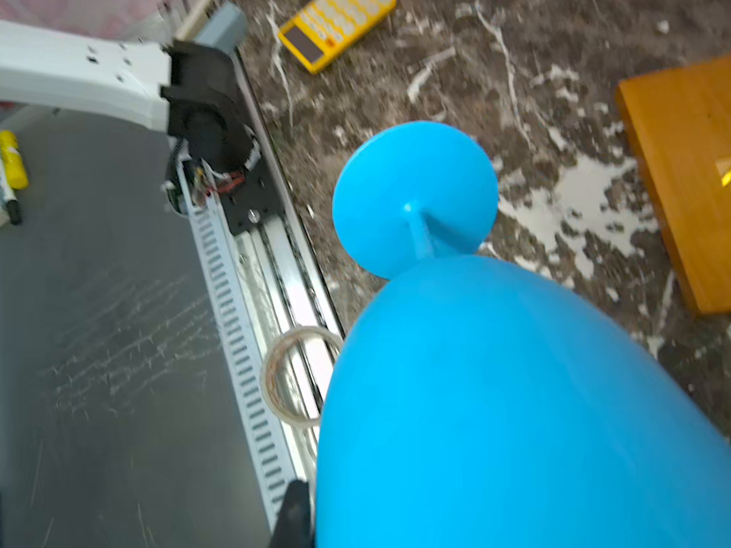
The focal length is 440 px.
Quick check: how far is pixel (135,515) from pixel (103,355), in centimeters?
Roughly 17.2 centimeters.
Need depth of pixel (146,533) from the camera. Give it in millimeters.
I'd estimate 436 millimeters.
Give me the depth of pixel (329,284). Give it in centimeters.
It's 47.1 centimeters away.
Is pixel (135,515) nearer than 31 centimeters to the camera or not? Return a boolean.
false
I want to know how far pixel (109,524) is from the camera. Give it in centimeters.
44.5 centimeters, roughly.
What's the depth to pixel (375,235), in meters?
Pixel (375,235) sits about 0.167 meters away.
